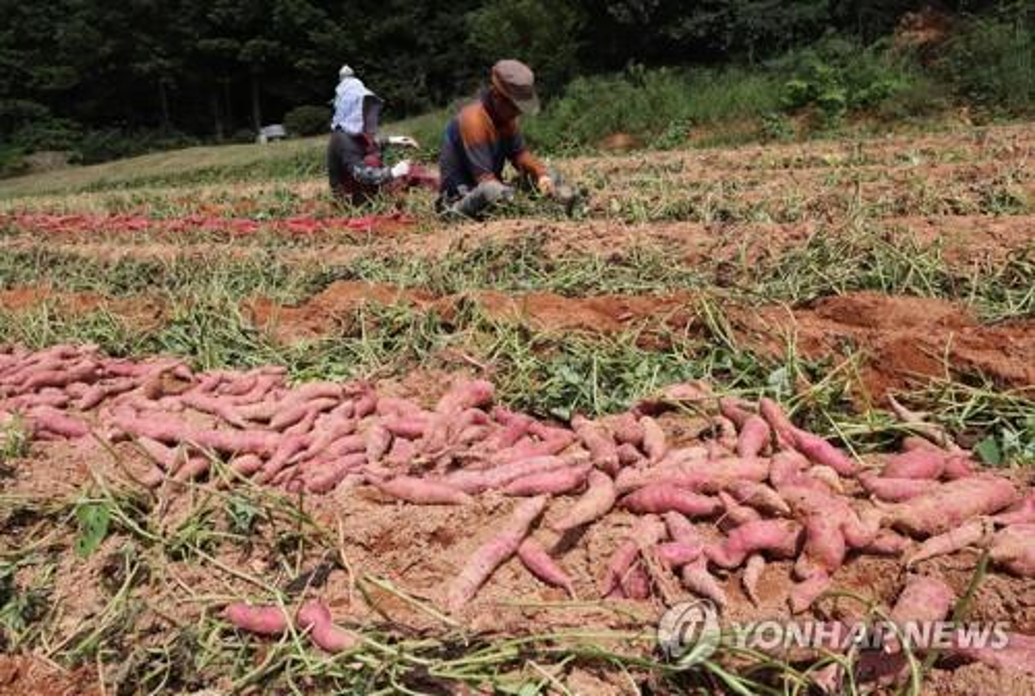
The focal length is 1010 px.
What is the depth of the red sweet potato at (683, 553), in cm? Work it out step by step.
Edge pixels: (655, 553), (704, 552)
Physical size ≈ 11.1 cm
Apparent size = √((704 − 655)² + (553 − 552)²) = 49 px
Depth = focal length × physical size ÷ apparent size = 1010 × 11.1 ÷ 49 = 228.8 cm
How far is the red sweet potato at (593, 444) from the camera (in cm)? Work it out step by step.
Edge pixels: (578, 414), (616, 473)
Physical size ≈ 19.7 cm
Apparent size = √((616 − 578)² + (473 − 414)²) = 70 px
Depth = focal length × physical size ÷ apparent size = 1010 × 19.7 ÷ 70 = 284.2 cm
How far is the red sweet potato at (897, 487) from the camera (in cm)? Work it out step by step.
Edge pixels: (858, 478), (936, 487)
Physical size ≈ 18.7 cm
Apparent size = √((936 − 858)² + (487 − 478)²) = 79 px
Depth = focal length × physical size ÷ apparent size = 1010 × 18.7 ÷ 79 = 239.1 cm
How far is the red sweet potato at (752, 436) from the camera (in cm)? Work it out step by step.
Edge pixels: (754, 413), (754, 457)
Physical size ≈ 11.5 cm
Apparent size = 457 − 413 = 44 px
Depth = focal length × physical size ÷ apparent size = 1010 × 11.5 ÷ 44 = 264.0 cm
